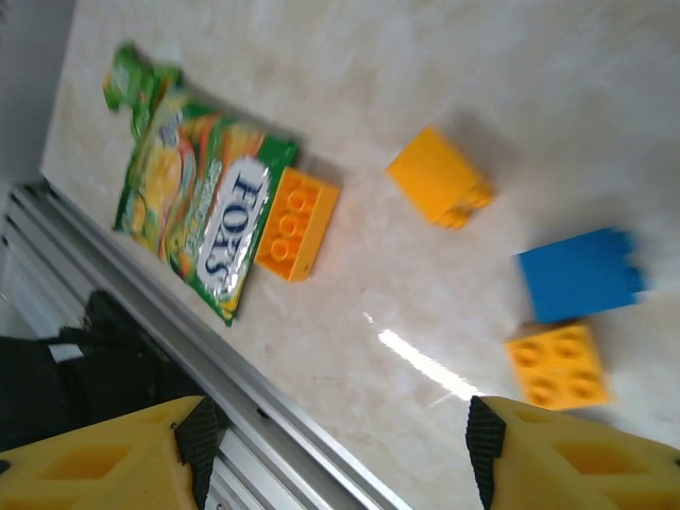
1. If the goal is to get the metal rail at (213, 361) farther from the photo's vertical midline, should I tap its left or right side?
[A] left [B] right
B
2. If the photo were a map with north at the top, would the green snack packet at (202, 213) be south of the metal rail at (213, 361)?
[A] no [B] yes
A
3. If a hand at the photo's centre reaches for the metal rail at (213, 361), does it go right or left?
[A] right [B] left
B
